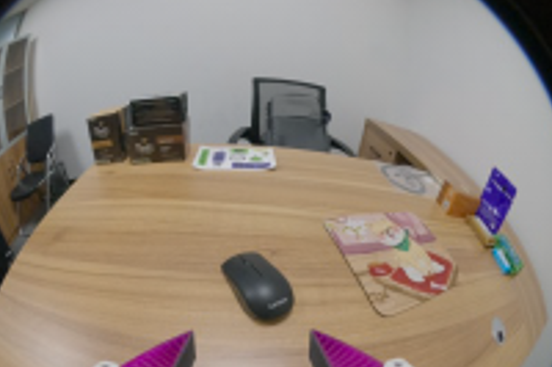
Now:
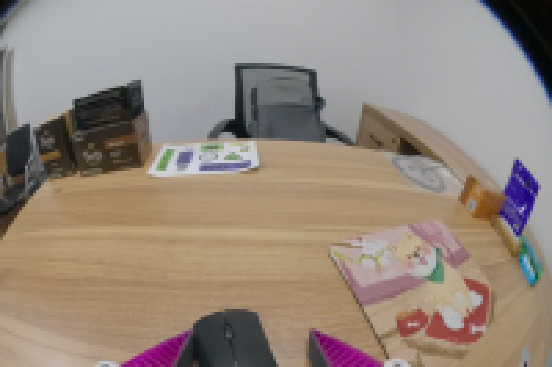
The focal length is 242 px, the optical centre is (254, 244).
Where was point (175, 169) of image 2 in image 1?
[212, 165]
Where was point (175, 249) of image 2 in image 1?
[220, 215]
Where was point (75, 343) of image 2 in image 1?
[146, 270]
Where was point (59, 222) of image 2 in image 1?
[118, 194]
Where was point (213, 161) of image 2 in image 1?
[242, 161]
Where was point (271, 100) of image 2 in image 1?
[284, 112]
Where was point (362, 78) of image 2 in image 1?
[368, 94]
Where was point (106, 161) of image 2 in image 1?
[155, 154]
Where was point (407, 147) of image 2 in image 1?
[400, 159]
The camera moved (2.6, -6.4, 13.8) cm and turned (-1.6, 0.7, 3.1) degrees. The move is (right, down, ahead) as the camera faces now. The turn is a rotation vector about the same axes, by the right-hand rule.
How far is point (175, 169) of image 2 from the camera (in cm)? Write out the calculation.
Same point in image 1: (212, 165)
Lens distortion: too large to triangulate
Depth ≈ 40.3 cm
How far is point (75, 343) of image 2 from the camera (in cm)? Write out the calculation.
Same point in image 1: (146, 270)
Lens distortion: too large to triangulate
Depth ≈ 17.4 cm
